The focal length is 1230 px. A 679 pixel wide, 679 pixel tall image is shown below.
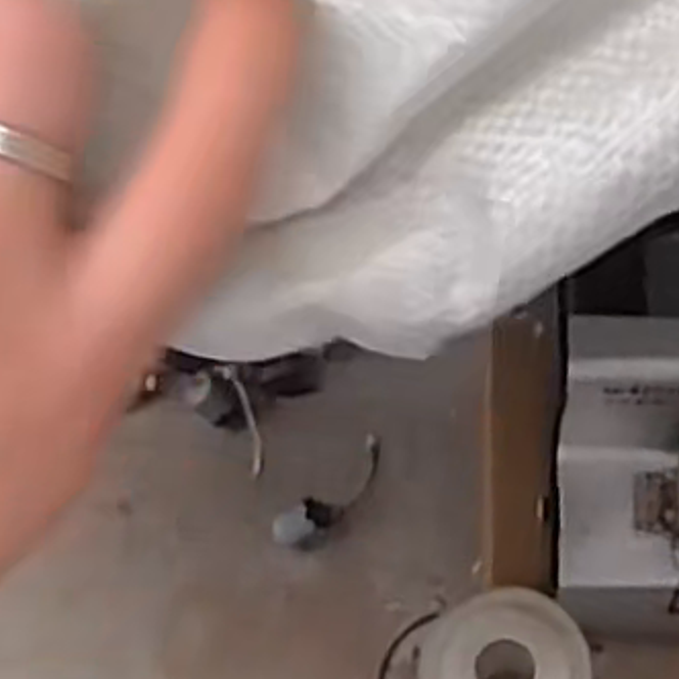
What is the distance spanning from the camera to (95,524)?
563 millimetres

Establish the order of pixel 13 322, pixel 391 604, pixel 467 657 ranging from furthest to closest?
pixel 391 604, pixel 467 657, pixel 13 322

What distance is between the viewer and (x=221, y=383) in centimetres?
56.8

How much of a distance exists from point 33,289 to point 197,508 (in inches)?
14.52

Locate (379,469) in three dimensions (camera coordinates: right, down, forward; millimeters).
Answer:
(18, 60, 561)

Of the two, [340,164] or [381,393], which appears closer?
[340,164]

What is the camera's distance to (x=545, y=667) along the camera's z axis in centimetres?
44.4

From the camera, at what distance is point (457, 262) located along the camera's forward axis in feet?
0.751

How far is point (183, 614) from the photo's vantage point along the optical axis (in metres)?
0.542

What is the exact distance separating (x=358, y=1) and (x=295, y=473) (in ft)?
1.190

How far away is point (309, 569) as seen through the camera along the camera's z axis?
0.542m

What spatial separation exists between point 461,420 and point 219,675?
0.515 ft

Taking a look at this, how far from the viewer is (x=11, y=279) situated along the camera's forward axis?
201mm

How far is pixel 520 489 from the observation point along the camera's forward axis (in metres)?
0.525

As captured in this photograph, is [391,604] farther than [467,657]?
Yes

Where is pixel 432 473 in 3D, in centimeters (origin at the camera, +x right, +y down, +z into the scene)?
(4.2, 6.1, 55.7)

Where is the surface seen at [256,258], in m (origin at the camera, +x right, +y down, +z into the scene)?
(-0.015, -0.015, 0.234)

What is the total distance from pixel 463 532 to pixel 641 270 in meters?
0.150

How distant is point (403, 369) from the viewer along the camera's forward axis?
0.582m

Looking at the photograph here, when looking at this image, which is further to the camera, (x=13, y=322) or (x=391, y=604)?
(x=391, y=604)

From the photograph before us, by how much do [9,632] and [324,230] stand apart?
0.364 metres

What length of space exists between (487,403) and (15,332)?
377 millimetres

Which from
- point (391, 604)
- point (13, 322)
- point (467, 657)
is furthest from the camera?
point (391, 604)
